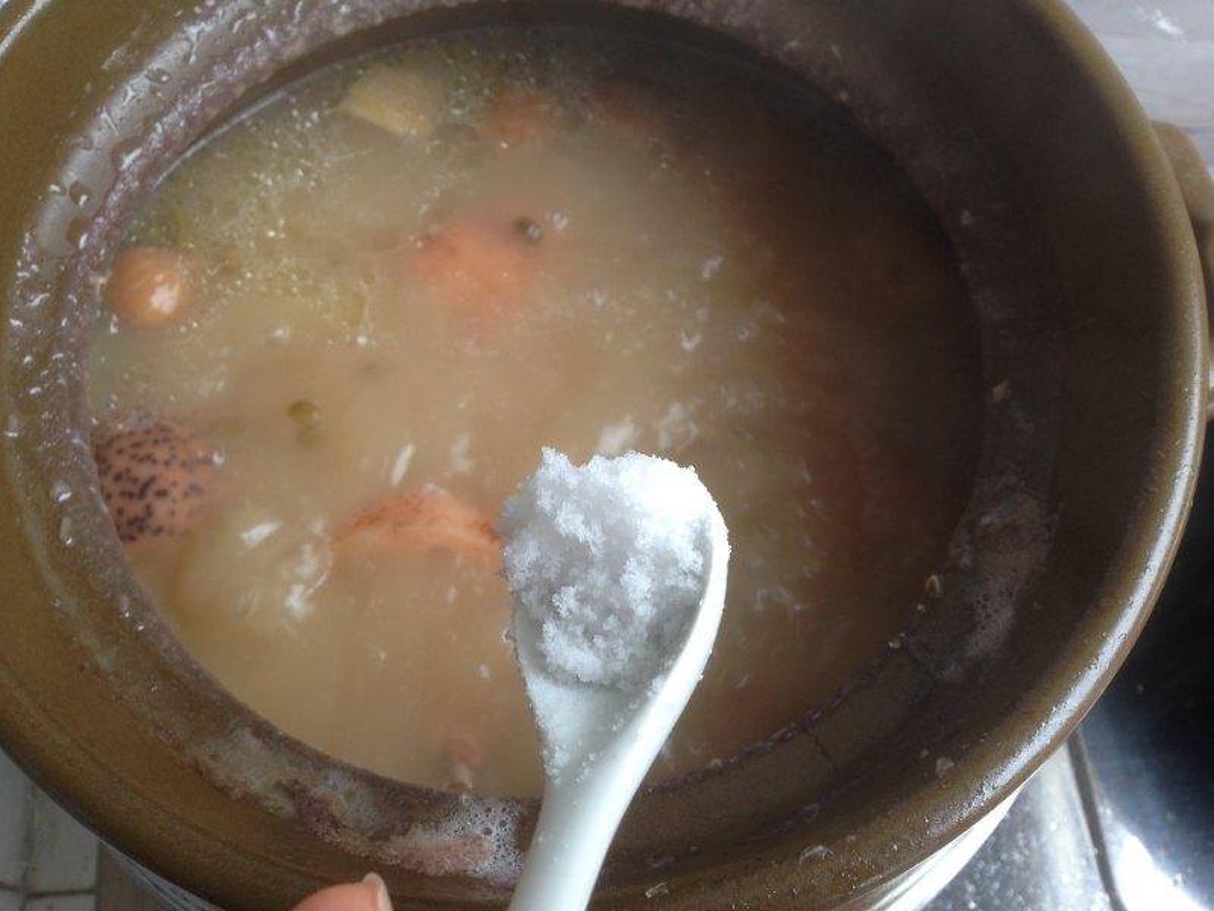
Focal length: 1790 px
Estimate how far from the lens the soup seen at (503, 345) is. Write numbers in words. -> three hundred sixty-eight millimetres
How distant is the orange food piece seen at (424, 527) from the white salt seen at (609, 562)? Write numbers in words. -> eighty-six millimetres
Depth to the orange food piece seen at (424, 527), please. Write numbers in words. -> three hundred forty-five millimetres
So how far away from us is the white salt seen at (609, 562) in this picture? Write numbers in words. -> two hundred sixty-seven millimetres
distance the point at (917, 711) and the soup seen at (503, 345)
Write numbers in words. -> one hundred sixteen millimetres
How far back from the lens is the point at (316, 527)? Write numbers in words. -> three hundred forty-eight millimetres
